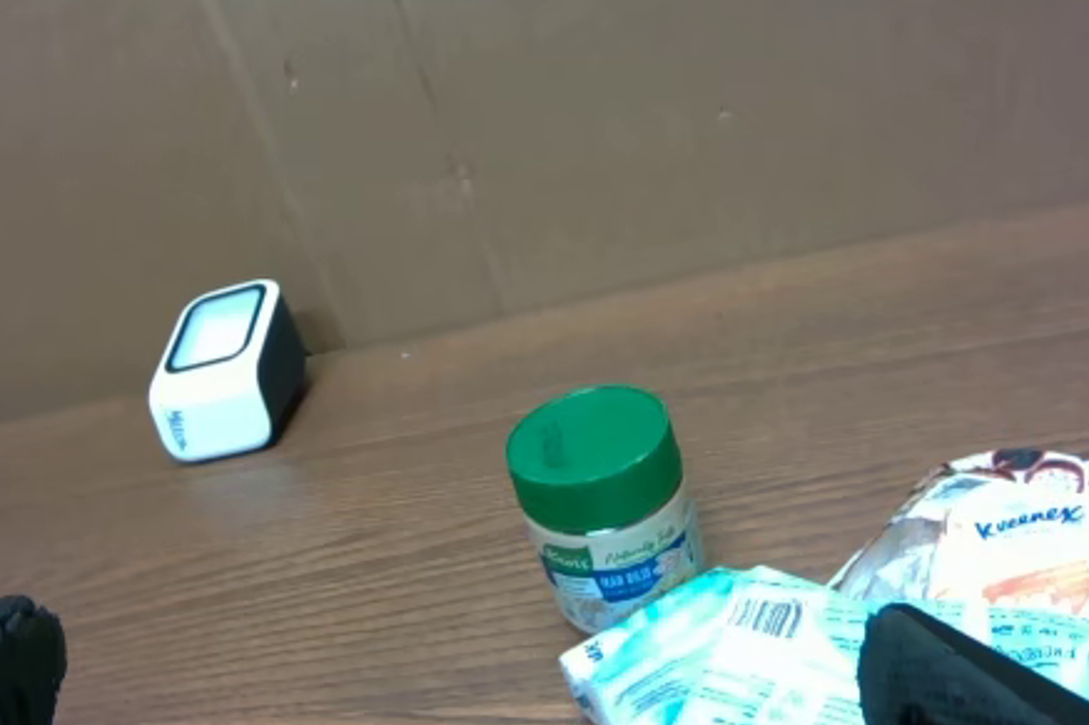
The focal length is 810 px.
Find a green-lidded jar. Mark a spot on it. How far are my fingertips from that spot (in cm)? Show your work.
Where the fingertips would meet: pixel (474, 641), depth ≈ 9.5 cm
Green-lidded jar: pixel (591, 449), depth ≈ 29.8 cm
Forward = object depth - fingertip depth = 29.8 - 9.5 = 20.3 cm
Right of the fingertips ≈ 4.3 cm
Down from the fingertips ≈ 0.4 cm
Distance = √(forward² + right² + down²) = √(20.3² + 4.3² + 0.4²) = 20.8 cm
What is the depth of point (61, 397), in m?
0.824
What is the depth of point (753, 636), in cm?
24.0
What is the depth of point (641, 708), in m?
0.255
